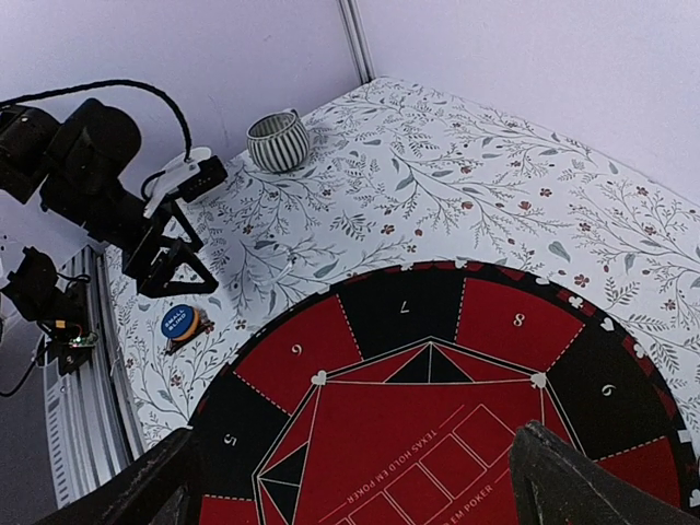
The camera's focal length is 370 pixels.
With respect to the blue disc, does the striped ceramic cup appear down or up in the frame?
up
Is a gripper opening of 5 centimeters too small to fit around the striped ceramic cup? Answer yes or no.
Yes
